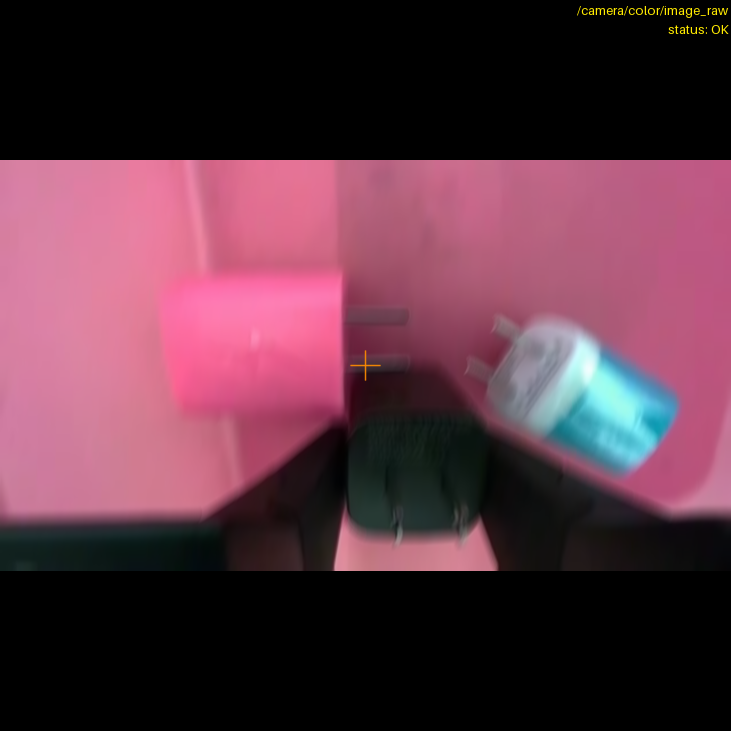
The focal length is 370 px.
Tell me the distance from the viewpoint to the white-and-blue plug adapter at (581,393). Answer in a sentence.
It's roughly 8.8 centimeters from the lens.

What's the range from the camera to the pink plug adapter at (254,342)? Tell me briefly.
8.0 centimeters, roughly.

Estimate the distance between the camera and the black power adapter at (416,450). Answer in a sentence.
I'd say 8.3 centimeters.

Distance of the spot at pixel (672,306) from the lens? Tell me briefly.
Somewhere near 11.3 centimeters.

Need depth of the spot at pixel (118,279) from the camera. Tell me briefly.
Looks like 10.9 centimeters.

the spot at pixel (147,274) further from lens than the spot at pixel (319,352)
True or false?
True.

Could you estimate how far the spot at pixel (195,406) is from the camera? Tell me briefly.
8.5 centimeters.

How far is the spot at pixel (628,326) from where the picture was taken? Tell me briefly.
11.5 centimeters from the camera.

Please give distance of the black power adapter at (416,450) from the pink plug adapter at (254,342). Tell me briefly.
Estimated: 4.3 centimeters.

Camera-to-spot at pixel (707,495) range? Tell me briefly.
Around 13.3 centimeters.

